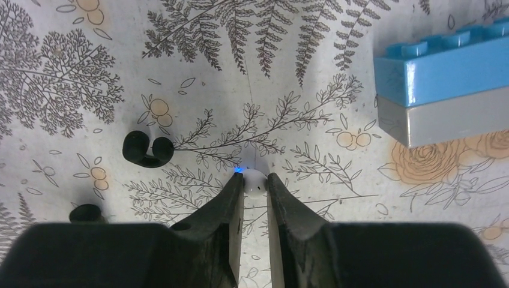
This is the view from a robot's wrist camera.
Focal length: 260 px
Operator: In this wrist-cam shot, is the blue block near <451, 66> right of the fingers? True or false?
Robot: True
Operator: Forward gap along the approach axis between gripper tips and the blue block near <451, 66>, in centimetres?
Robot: 0.7
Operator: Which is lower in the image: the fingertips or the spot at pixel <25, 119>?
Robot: The fingertips
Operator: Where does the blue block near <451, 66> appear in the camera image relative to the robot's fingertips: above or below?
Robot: Above
